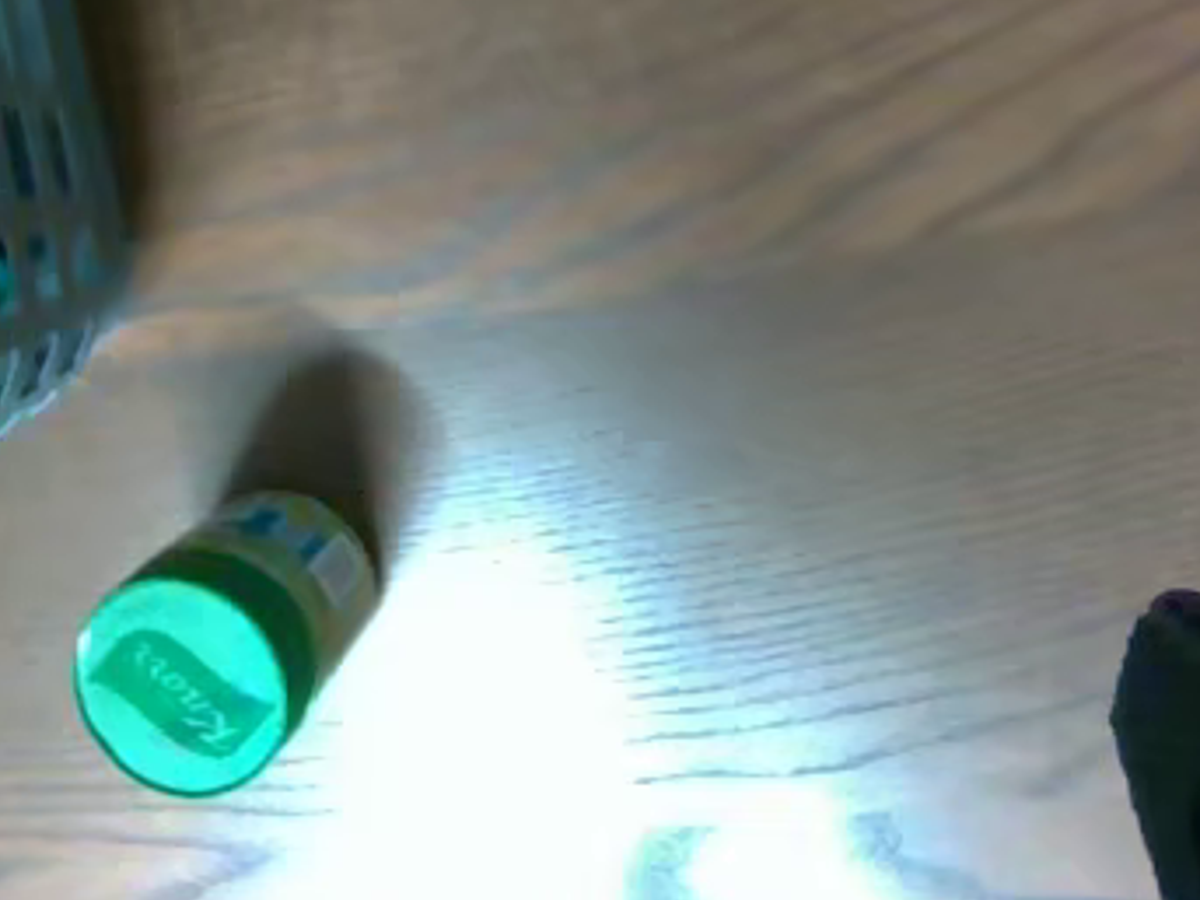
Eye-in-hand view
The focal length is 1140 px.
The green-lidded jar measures 6.0 cm across.
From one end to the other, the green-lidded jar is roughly 9.8 cm.
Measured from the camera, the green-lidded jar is 31.2 cm away.
